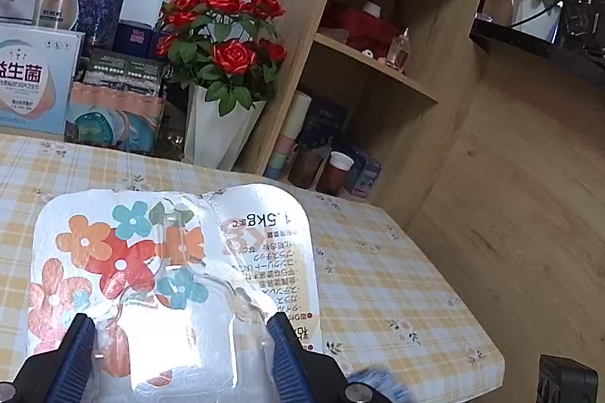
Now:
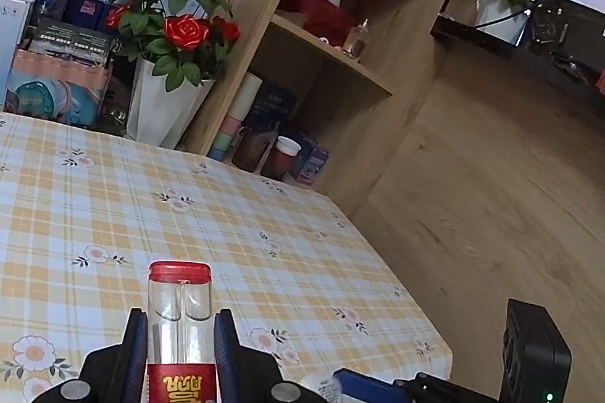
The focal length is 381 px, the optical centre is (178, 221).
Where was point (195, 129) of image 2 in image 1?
[250, 150]
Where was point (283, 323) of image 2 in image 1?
[337, 335]
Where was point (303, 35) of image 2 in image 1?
[346, 51]
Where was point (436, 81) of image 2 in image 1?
[478, 84]
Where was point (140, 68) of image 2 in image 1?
[193, 94]
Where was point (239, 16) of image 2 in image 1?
[283, 36]
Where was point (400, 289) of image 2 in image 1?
[453, 298]
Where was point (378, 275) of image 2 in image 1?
[431, 285]
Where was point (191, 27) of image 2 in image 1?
[238, 52]
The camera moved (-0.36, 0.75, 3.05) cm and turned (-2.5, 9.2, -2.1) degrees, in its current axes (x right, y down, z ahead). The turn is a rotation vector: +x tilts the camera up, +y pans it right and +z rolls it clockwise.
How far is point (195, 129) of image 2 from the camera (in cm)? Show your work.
Match in image 1: (250, 150)
Lens distortion: small
With the camera's turn undone = (250, 150) rotated by (2.5, -9.2, 2.1) degrees = (191, 136)
Shift in y = 136 - 129 = 7 px, too small to triangulate
Depth ~ 88.1 cm
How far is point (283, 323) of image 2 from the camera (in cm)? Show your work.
Match in image 1: (337, 335)
Lens distortion: too large to triangulate
Depth ~ 48.3 cm
